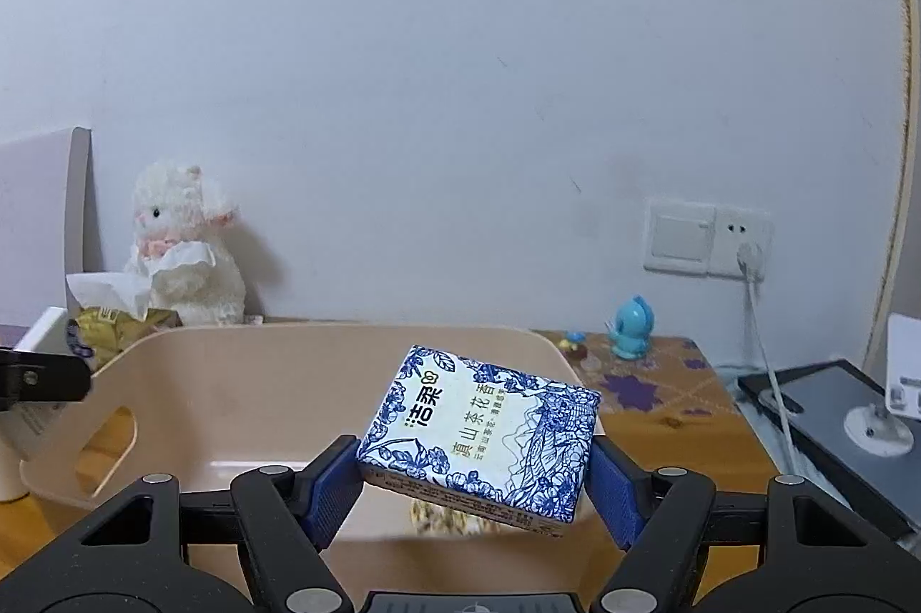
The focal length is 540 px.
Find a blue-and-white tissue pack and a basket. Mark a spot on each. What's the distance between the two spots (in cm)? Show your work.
Blue-and-white tissue pack: pixel (486, 430), depth ~ 13.7 cm
Basket: pixel (250, 366), depth ~ 37.3 cm
Offset across the image ~ 17.0 cm
Depth offset = 37.3 - 13.7 = 23.6 cm
Distance = sqrt(offset across the image**2 + depth offset**2) = sqrt(17.0**2 + 23.6**2) = 29.1 cm
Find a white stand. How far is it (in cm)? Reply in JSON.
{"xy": [912, 366], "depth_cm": 43.7}
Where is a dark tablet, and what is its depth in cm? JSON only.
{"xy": [917, 483], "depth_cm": 41.2}
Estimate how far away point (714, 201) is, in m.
0.619
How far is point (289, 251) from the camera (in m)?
0.678
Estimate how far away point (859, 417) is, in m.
0.524
